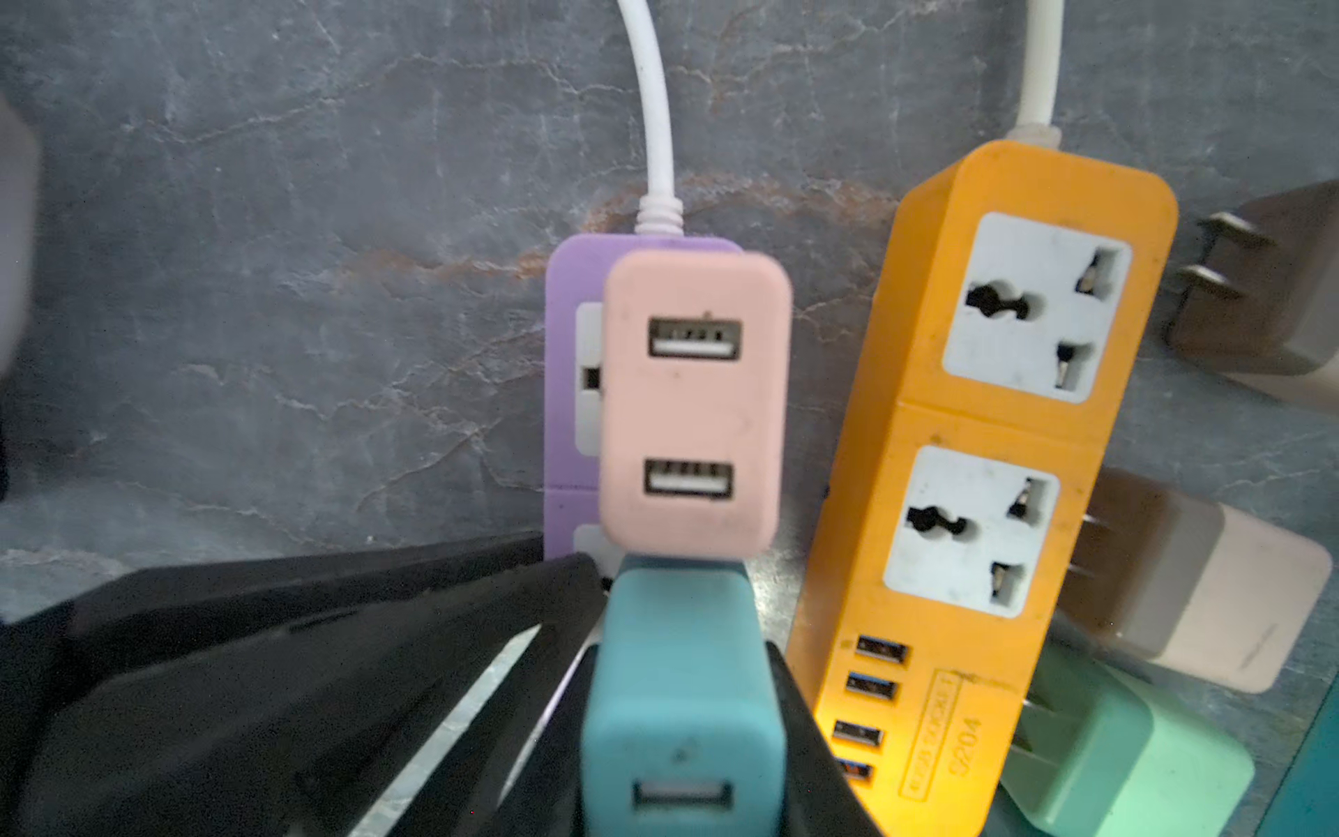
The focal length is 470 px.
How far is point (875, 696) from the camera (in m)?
0.118
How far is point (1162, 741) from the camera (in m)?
0.118
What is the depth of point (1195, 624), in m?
0.114
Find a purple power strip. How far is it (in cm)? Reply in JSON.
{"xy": [583, 259], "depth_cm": 10.8}
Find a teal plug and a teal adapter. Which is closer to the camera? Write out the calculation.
Teal plug: at (1118, 765), depth ≈ 11.9 cm
Teal adapter: at (681, 734), depth ≈ 5.7 cm
Compare the depths: 5.7 < 11.9
Closer to the camera: teal adapter
